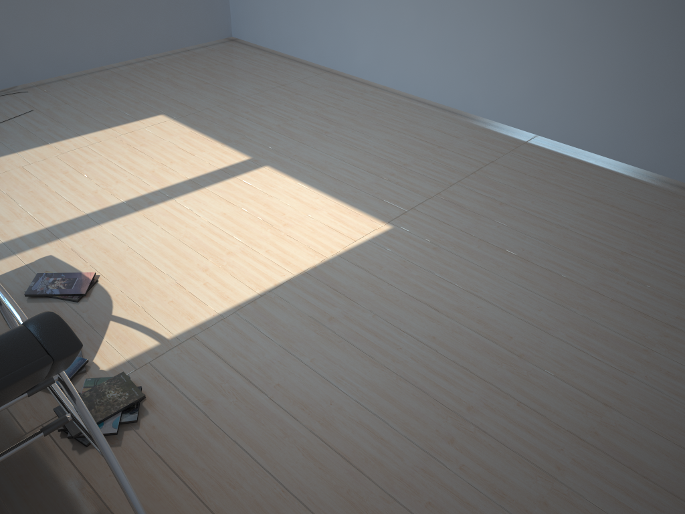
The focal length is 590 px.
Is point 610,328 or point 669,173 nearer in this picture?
point 610,328

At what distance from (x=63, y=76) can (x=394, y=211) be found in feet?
12.9

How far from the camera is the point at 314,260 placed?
3.44 metres

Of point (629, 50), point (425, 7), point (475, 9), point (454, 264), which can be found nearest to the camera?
point (454, 264)

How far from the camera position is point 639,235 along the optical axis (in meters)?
3.74

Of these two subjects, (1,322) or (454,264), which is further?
(454,264)

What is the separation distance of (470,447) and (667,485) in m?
0.75

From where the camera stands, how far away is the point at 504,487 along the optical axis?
88.8 inches

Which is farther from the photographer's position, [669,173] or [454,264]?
[669,173]

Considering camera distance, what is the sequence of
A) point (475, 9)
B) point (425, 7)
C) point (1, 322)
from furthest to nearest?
point (425, 7), point (475, 9), point (1, 322)

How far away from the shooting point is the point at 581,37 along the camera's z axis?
14.3ft

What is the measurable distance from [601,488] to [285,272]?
73.6 inches

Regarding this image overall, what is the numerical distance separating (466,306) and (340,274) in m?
0.72

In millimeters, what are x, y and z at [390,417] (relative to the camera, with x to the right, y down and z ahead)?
(203, 682, 2514)

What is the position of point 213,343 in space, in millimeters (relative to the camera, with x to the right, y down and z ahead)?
(-621, 415, 2863)

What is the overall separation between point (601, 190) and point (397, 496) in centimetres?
293

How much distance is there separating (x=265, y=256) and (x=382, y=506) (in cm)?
169

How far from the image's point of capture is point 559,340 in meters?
2.93

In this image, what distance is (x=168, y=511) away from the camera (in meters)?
2.14

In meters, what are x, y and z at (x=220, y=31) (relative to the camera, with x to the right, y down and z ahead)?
(-1.43, -2.65, 6.96)

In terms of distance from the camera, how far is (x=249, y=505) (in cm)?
217

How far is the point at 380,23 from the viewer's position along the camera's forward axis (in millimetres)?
5534

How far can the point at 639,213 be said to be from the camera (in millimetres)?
3971
